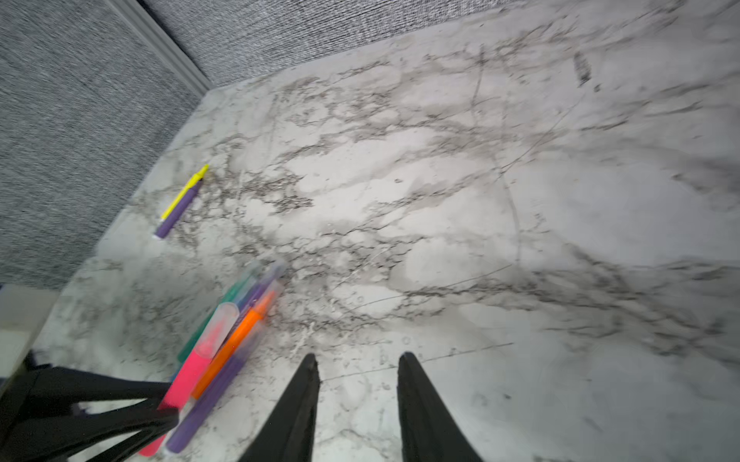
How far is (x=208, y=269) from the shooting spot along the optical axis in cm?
35.4

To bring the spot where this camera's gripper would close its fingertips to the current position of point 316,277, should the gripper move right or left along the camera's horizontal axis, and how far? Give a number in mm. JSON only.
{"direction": "left", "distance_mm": 48}

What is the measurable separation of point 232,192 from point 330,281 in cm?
25.8

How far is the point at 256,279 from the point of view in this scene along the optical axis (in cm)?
29.4

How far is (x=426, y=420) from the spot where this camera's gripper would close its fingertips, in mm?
33

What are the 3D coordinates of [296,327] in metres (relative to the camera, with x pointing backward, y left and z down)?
(-0.255, 0.063, 0.094)

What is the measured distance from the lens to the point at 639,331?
6.09 inches

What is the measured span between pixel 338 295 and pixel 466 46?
0.341m

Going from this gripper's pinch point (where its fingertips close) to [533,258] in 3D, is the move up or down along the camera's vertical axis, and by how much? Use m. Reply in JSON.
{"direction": "up", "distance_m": 0.026}

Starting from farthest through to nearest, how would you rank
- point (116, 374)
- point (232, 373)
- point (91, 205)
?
point (91, 205) > point (116, 374) > point (232, 373)

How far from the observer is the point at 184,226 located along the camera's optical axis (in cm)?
43.2

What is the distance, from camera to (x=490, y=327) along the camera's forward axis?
7.37 inches

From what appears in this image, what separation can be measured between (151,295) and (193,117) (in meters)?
0.477

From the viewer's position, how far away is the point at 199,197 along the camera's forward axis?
45.7 centimetres

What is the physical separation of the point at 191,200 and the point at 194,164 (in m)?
0.108

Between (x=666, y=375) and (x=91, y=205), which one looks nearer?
(x=666, y=375)

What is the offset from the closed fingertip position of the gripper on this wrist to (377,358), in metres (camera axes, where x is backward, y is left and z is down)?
(-0.115, -0.013, 0.051)

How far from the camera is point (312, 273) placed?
0.908 ft

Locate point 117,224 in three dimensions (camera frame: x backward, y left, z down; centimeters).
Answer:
(-55.4, 52.2, 0.0)

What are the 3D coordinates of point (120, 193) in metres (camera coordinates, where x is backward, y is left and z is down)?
(-0.635, 0.591, -0.072)

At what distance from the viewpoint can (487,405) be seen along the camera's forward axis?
0.168 m

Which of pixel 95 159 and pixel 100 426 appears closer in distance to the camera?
pixel 100 426

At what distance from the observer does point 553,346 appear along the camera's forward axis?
16.8 centimetres

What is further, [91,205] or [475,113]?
[91,205]

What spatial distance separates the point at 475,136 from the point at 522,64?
0.102m

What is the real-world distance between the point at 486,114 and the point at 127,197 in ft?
2.656

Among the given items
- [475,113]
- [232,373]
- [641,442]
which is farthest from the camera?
[475,113]
